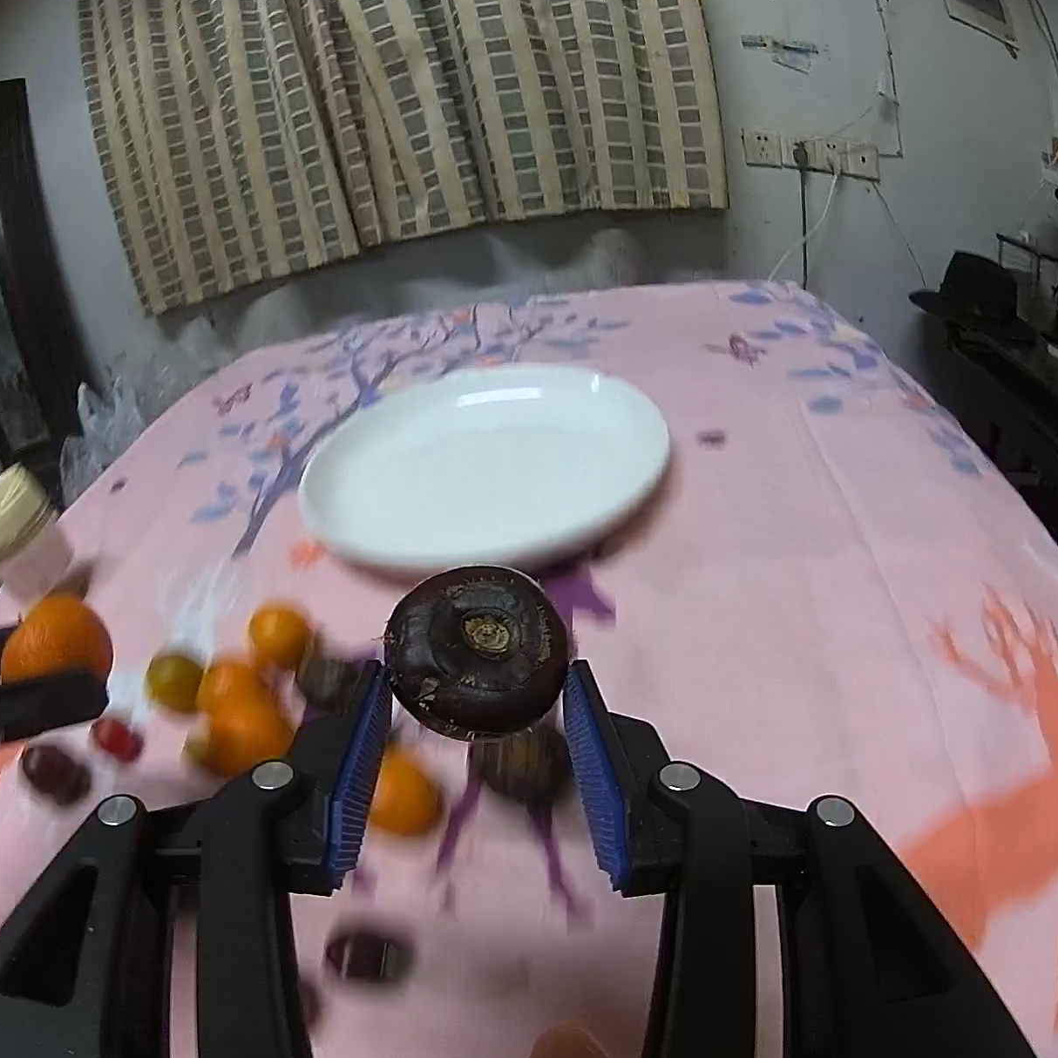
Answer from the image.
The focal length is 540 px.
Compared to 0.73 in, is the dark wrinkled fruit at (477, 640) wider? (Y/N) Y
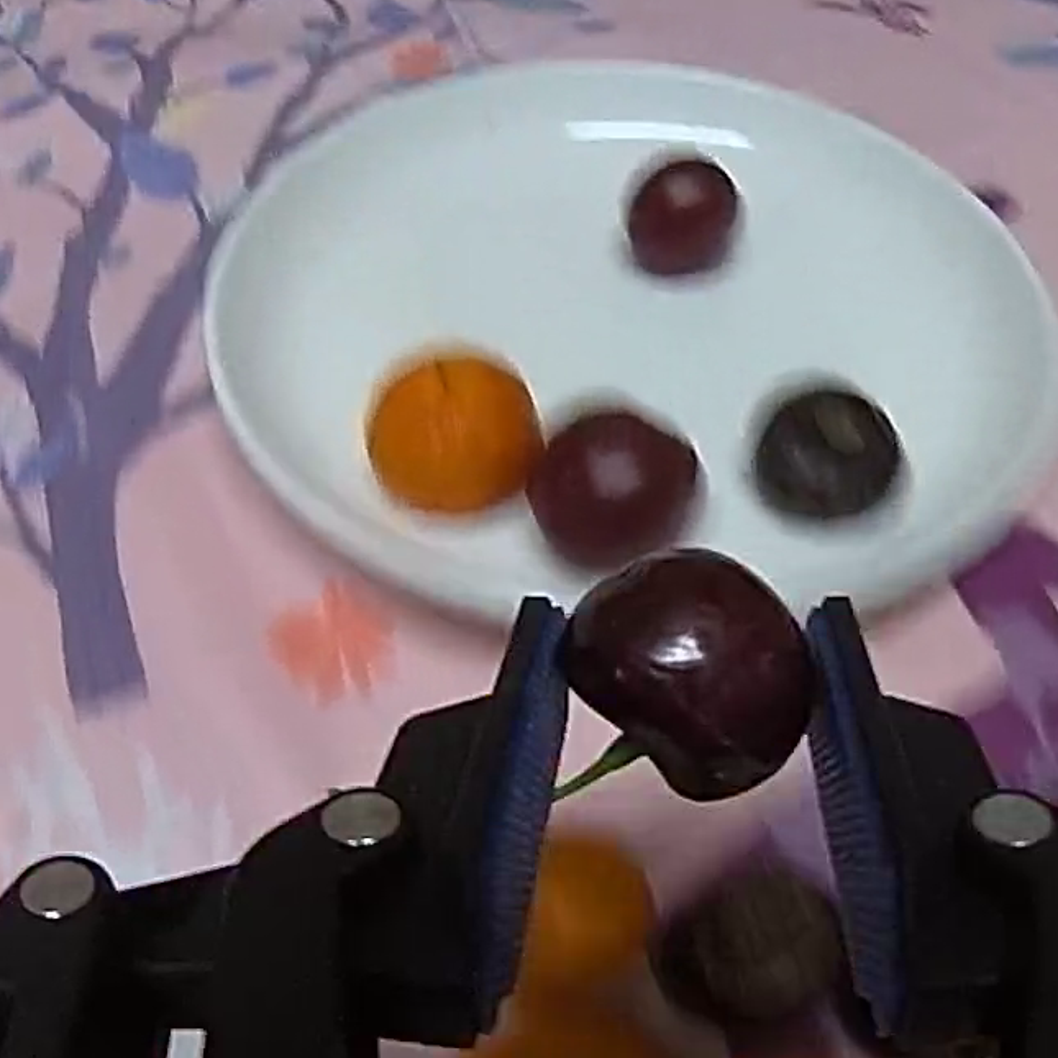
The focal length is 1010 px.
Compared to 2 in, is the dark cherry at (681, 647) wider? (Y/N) N
